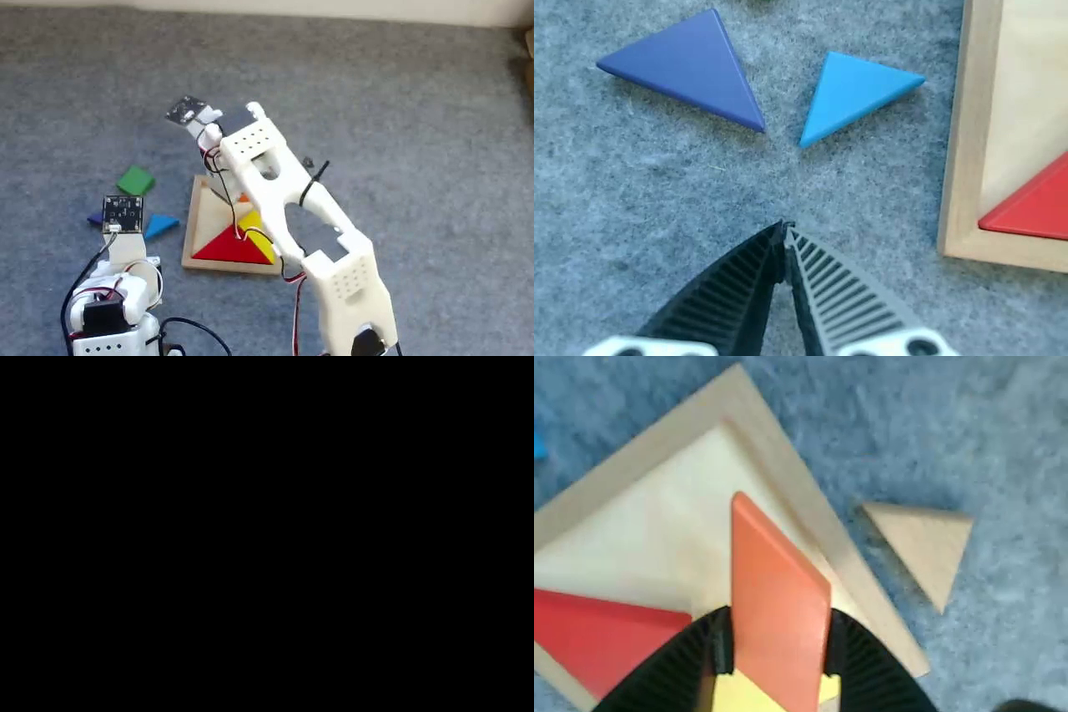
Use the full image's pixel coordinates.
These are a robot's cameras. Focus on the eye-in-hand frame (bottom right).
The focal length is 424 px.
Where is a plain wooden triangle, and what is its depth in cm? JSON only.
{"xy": [922, 547], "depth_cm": 13.3}
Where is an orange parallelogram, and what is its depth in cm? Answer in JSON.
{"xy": [777, 607], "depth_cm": 11.0}
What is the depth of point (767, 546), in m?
0.101
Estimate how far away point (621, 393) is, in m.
0.125
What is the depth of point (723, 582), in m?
0.146
